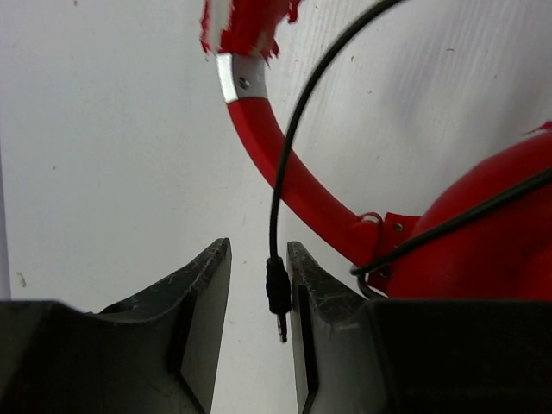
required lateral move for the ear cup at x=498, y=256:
right
